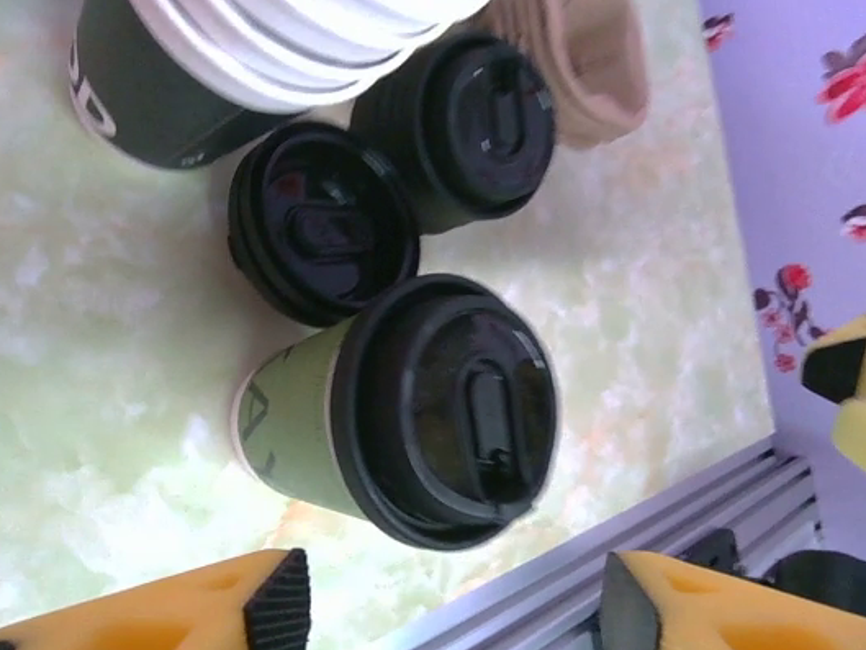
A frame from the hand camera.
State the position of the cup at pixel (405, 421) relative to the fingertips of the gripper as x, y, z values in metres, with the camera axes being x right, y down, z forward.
(-0.013, -0.007, 0.083)
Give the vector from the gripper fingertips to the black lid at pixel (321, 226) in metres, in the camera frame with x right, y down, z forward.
(-0.058, -0.081, 0.195)
